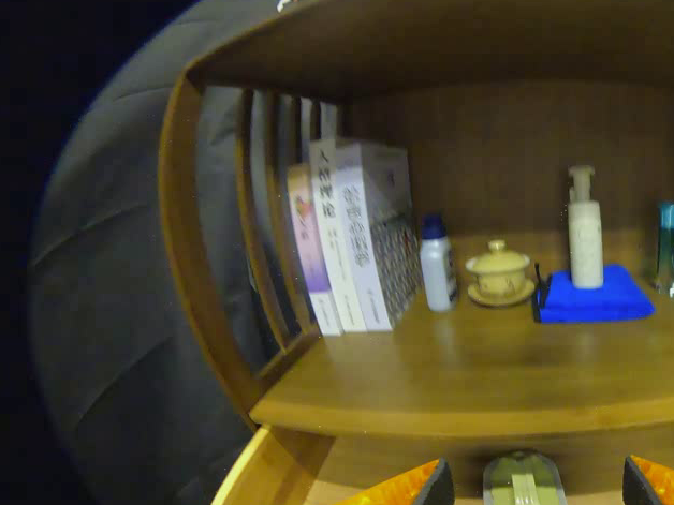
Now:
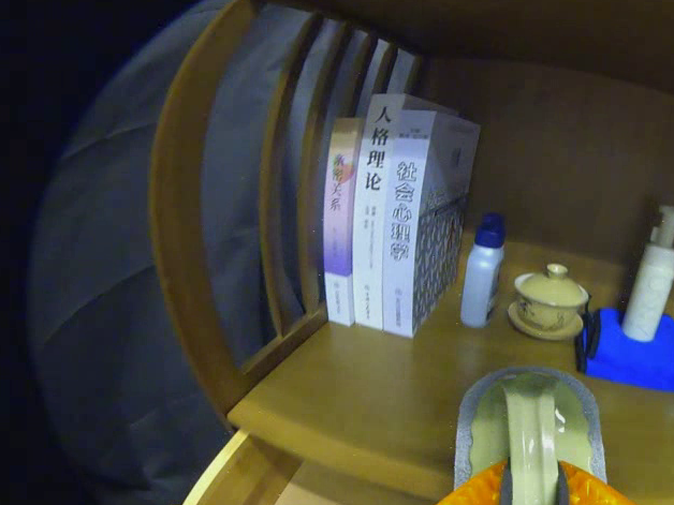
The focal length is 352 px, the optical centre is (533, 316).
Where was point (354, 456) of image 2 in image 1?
[359, 416]
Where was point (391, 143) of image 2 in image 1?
[333, 176]
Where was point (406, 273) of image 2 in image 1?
[372, 276]
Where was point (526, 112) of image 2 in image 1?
[436, 128]
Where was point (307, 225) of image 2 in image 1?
[286, 258]
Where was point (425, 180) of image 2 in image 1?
[367, 198]
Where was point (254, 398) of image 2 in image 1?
[271, 397]
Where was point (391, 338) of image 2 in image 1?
[375, 334]
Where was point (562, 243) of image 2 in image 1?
[502, 226]
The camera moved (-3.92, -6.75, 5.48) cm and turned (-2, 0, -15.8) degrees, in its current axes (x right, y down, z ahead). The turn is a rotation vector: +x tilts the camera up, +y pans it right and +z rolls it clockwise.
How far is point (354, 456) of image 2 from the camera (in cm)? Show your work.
Same point in image 1: (359, 416)
Lens distortion: too large to triangulate
Estimated depth ≈ 20.4 cm
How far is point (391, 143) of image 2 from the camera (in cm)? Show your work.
Same point in image 1: (333, 176)
Lens distortion: too large to triangulate
Estimated depth ≈ 24.1 cm
